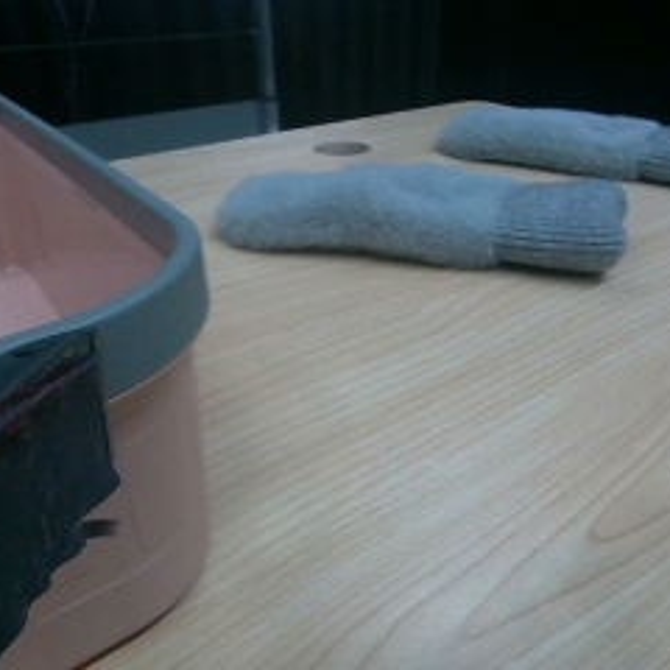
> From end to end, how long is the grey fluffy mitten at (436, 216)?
22 centimetres.
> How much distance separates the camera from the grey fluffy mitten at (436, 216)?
31 centimetres.
